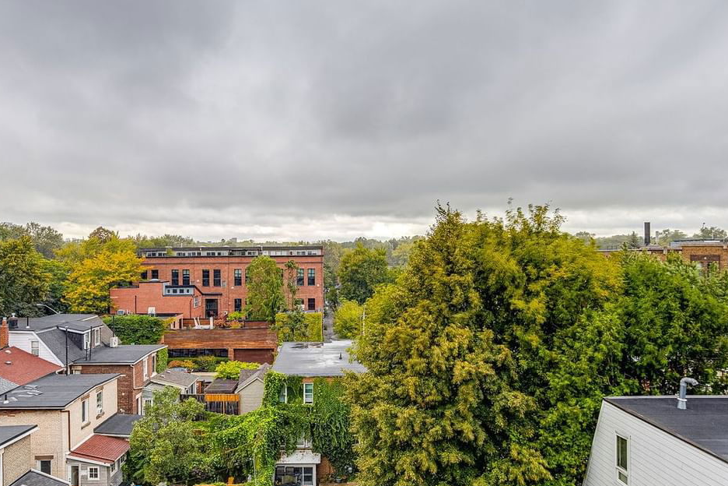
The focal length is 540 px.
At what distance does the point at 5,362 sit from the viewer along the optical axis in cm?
2748

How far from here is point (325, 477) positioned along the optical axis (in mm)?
24020

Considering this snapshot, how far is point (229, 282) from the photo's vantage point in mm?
66275

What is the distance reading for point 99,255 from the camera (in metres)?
56.5

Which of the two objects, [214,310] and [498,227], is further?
[214,310]

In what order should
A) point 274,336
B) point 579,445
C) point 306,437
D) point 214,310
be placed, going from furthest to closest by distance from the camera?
point 214,310, point 274,336, point 306,437, point 579,445

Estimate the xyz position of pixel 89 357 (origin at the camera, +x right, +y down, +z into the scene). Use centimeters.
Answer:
(-1654, 703, 3206)

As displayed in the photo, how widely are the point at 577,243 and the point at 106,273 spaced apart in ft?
165

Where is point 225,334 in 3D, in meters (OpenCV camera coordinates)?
(-12.47, 8.42, 48.14)

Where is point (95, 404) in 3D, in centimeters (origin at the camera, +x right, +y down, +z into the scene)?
(-1308, 794, 2573)

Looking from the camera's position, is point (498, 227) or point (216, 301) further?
point (216, 301)

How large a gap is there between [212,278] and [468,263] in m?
55.5

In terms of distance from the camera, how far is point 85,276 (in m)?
54.2

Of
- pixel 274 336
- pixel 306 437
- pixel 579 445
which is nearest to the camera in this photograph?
pixel 579 445

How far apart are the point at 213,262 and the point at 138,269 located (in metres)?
10.5

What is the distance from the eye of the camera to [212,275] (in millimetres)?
66268

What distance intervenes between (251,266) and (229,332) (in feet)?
29.4

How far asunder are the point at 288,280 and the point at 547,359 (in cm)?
4947

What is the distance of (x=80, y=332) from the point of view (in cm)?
3276

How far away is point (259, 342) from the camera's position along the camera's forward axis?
48.4 m

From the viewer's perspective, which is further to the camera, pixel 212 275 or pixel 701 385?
pixel 212 275

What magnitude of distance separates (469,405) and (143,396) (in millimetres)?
25144

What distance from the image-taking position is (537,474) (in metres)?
13.3
